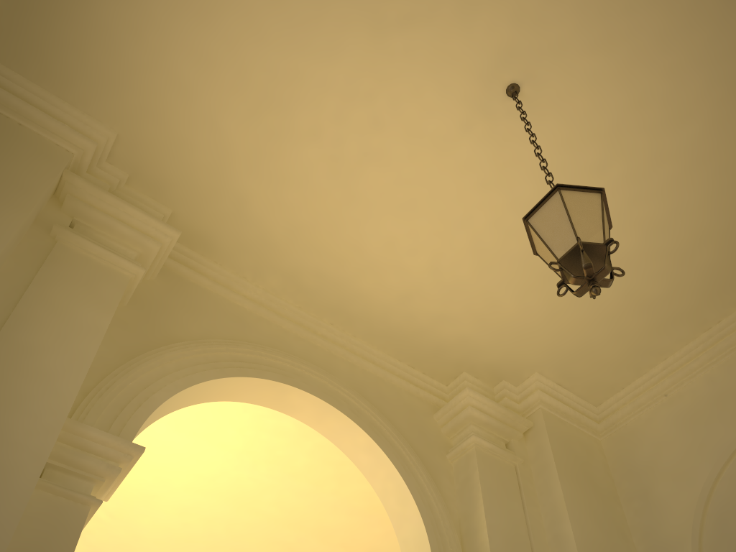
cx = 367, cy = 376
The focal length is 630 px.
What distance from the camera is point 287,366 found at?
580cm

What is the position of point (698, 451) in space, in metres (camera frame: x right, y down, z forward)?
(3.28, 0.75, 6.23)

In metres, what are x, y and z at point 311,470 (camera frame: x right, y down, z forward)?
(-0.75, 1.25, 8.39)

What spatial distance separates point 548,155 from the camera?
5.18 meters

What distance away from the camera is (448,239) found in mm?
5747

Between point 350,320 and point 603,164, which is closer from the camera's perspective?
point 603,164

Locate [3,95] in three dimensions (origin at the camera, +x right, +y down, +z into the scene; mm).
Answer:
(-2691, -2078, 4652)

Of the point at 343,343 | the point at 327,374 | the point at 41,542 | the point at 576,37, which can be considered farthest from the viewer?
the point at 343,343

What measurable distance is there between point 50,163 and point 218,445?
4.19 metres

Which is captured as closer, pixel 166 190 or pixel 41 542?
pixel 41 542

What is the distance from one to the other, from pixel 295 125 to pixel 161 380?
2.27 metres

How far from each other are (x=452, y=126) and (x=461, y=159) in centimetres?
29

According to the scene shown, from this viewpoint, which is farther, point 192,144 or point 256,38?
point 192,144

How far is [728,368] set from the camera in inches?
250

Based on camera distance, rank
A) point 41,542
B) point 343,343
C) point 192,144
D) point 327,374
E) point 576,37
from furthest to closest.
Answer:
point 343,343 > point 327,374 > point 192,144 > point 576,37 > point 41,542

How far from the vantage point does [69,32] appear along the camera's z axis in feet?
14.9

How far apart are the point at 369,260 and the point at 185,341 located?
6.03 feet

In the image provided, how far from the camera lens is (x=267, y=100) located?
4876 mm

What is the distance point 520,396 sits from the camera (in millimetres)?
7068

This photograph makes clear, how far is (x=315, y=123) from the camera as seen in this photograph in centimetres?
500

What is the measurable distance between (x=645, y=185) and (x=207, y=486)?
6.47 m

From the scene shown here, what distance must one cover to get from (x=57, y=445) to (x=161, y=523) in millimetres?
5836

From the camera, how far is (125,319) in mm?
5053
